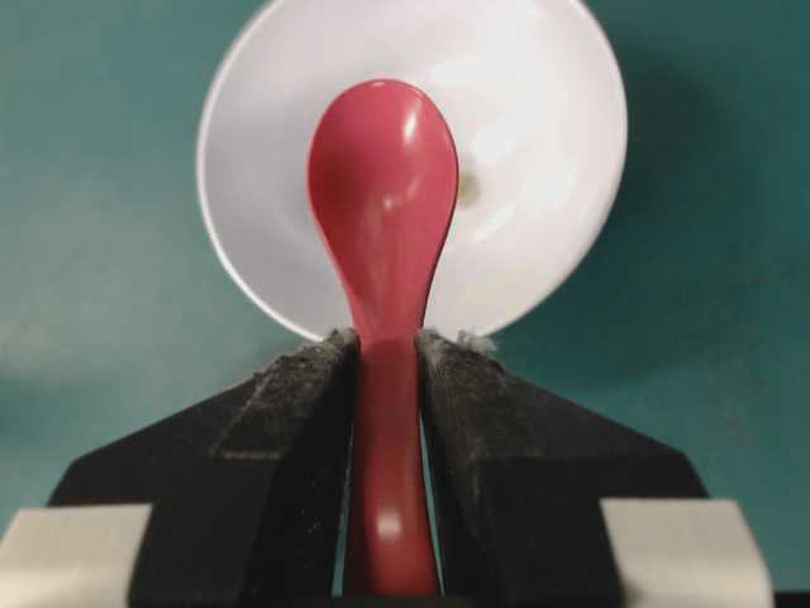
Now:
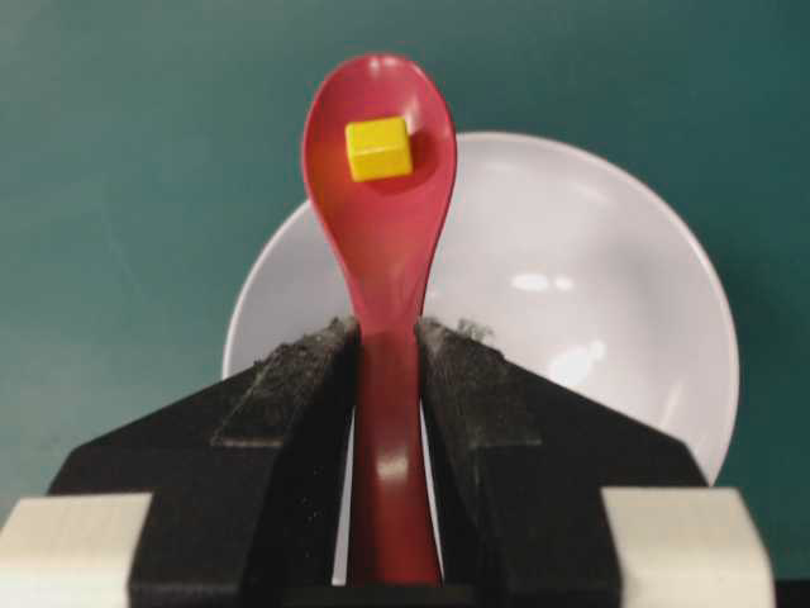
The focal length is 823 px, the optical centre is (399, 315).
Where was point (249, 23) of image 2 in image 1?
out of view
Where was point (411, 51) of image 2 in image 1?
out of view
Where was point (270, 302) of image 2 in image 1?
[233, 114]
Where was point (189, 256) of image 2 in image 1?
[171, 82]
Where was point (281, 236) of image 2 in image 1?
[236, 54]
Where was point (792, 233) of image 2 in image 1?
[715, 19]
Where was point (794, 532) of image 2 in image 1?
[697, 287]
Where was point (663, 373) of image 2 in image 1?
[575, 153]
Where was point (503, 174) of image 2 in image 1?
out of view
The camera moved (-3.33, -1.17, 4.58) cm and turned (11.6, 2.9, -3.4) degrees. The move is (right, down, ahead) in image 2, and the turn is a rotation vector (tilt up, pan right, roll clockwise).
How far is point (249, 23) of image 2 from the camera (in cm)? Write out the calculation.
Match in image 1: out of view, so can't triangulate
Depth: about 40.1 cm
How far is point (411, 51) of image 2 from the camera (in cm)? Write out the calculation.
Match in image 1: out of view, so can't triangulate
Depth: about 37.9 cm
